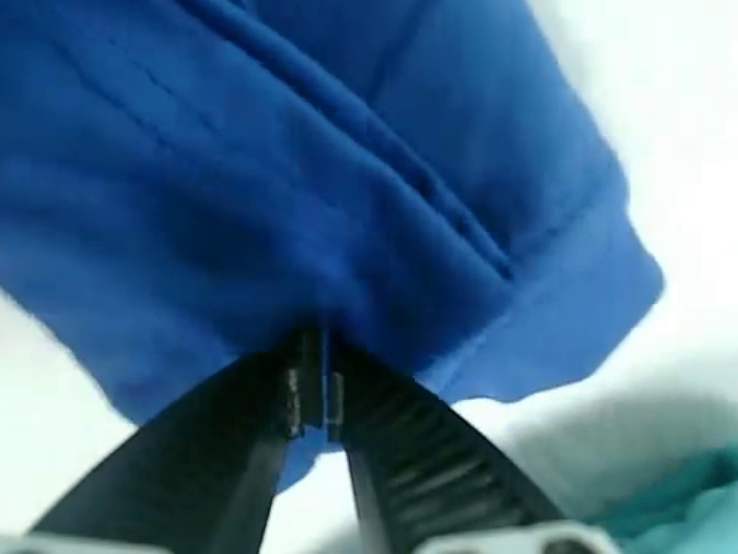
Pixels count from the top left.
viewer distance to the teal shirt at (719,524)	0.138 metres
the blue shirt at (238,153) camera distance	0.124 metres
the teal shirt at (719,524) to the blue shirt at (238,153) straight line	0.120 metres
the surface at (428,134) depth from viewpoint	0.122 metres
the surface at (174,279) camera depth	0.138 metres
